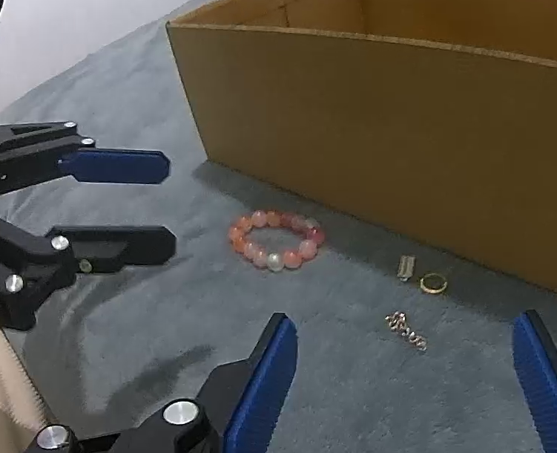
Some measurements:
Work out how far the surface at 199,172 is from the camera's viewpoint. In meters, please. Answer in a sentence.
I'd estimate 0.344 m.
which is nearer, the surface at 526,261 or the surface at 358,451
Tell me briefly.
Should be the surface at 358,451.
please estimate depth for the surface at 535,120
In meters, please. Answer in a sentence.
That's 0.135 m.
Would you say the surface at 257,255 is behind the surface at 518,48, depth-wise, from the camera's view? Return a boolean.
False
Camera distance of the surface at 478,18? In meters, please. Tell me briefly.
About 0.327 m from the camera.
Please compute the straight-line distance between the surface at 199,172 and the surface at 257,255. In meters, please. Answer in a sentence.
I'd say 0.117 m.
